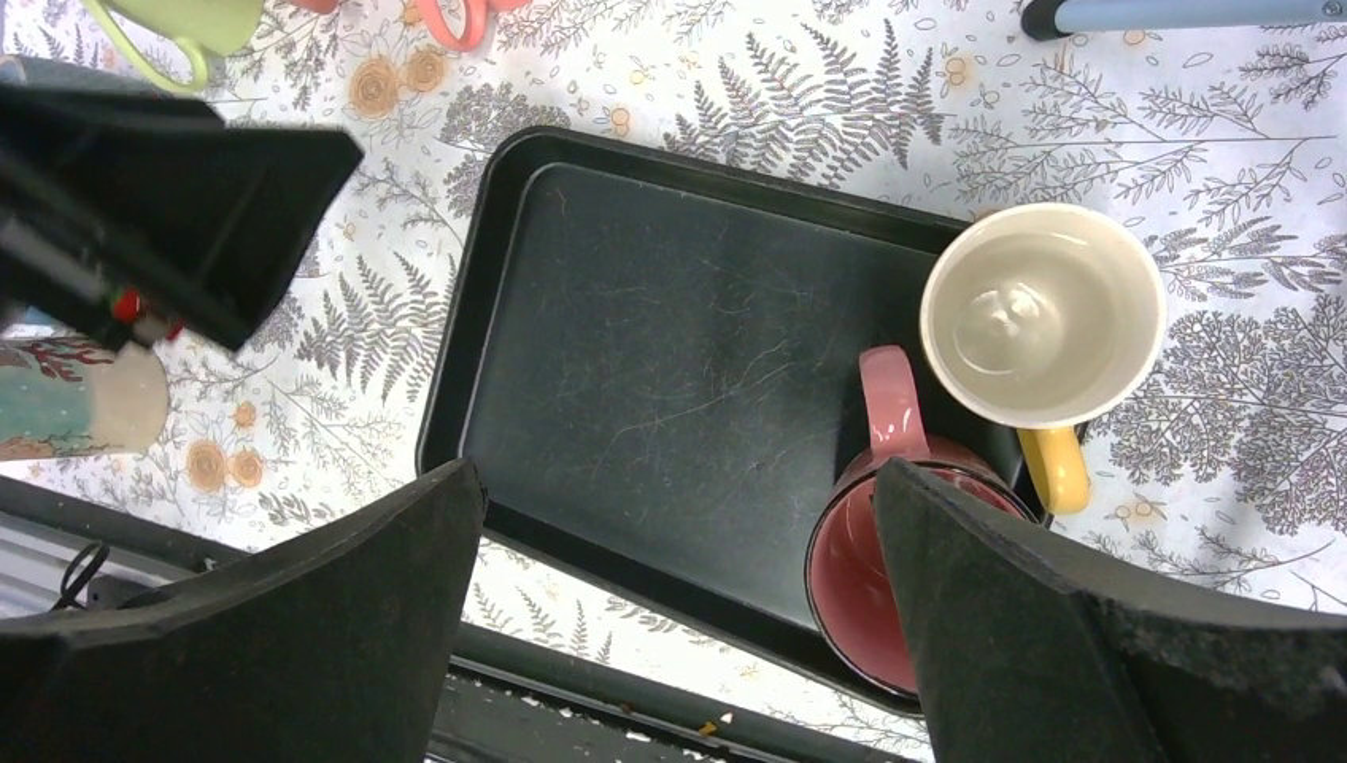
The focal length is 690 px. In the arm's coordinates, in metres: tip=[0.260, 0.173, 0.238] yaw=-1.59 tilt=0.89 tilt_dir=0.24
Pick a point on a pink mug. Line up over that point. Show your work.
Pink mug: pixel (849, 588)
Spot straight below the gripper: (817, 413)
Gap right in the picture ≈ 0.026 m
Gap up in the picture ≈ -0.060 m
Picture right, in the arm's axes = (cos(yaw), sin(yaw)) = (cos(-1.59), sin(-1.59)) = (-0.019, -1.000)
Picture up, in the arm's axes = (-sin(yaw), cos(yaw)) = (1.000, -0.019)
Move = gap right * picture right + gap up * picture up = 0.026 * (-0.019, -1.000) + (-0.060) * (1.000, -0.019) = (-0.060, -0.025) m
New position = tip + move = (0.260, 0.173) + (-0.060, -0.025) = (0.200, 0.148) m
Length of the move = sqrt((-0.060)^2 + (-0.025)^2) = 0.065 m
Lined up before the move (within 0.02 m)? 0.065 >= 0.02, so no
